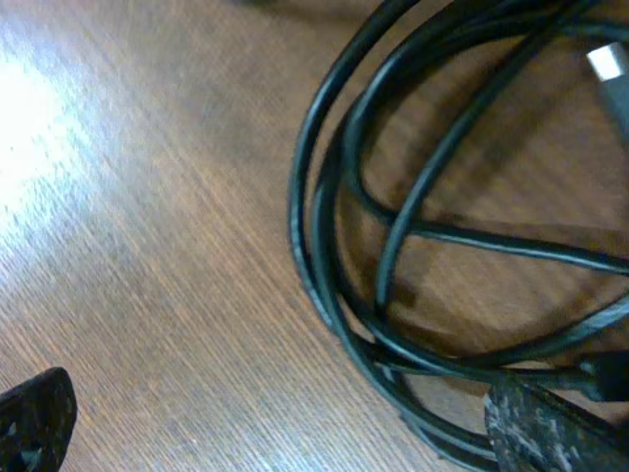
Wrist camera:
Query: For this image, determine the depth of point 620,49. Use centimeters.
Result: 13.5 centimeters
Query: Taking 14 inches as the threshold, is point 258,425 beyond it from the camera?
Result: no
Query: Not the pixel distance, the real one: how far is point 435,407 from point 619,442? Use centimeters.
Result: 9.1 centimeters
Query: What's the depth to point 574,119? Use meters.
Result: 0.142 meters
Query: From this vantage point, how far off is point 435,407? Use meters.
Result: 0.152 meters
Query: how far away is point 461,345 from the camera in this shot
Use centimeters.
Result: 15.0 centimeters
